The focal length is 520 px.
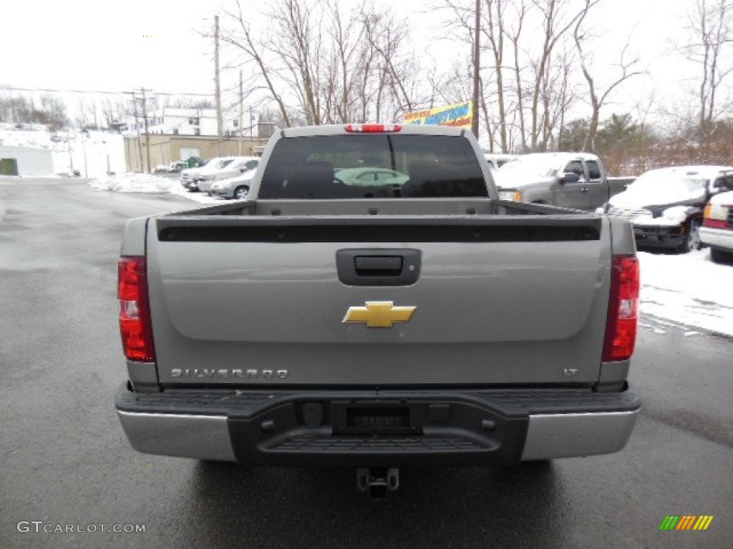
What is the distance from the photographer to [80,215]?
18188 millimetres

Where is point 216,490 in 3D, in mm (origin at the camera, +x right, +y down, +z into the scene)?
(-838, 1206, 2932)

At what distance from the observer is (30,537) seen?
257cm

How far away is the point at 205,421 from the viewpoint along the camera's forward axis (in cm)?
211

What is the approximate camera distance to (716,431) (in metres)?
3.66

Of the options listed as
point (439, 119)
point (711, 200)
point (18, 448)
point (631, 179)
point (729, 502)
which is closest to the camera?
point (729, 502)

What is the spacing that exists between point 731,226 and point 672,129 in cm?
1852

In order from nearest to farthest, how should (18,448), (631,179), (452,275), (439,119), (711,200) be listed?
(452,275)
(18,448)
(711,200)
(631,179)
(439,119)

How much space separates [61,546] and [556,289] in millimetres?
2565

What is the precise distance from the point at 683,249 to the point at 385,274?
33.7ft

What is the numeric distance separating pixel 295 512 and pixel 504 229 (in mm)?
1802

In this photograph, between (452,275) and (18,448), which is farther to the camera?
(18,448)

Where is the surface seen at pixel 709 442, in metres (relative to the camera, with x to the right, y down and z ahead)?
(2.30, 1.12, 3.51)

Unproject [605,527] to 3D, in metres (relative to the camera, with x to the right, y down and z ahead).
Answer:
(1.20, 1.28, 2.65)

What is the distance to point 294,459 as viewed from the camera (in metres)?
2.14

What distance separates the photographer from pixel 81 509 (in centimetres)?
277

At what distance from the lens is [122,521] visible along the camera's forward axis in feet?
8.80

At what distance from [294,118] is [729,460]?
3119cm

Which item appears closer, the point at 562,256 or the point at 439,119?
the point at 562,256

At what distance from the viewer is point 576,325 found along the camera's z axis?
216 centimetres

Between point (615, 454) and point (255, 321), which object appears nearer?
point (255, 321)

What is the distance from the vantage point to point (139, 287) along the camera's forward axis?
216cm

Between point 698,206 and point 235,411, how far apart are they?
1122 cm
